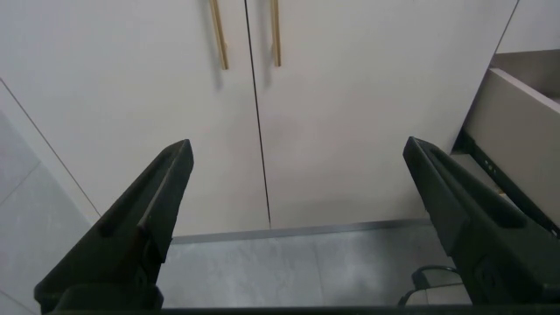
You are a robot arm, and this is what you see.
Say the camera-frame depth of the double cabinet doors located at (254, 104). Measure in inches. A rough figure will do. About 21in.
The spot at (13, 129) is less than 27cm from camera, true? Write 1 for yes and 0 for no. 0
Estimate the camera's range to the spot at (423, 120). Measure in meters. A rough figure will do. About 0.59m.
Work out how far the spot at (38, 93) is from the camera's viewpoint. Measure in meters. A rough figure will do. About 0.51m.
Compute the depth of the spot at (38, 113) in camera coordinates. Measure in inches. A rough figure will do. About 21in.
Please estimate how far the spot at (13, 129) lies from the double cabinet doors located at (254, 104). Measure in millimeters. About 469mm.
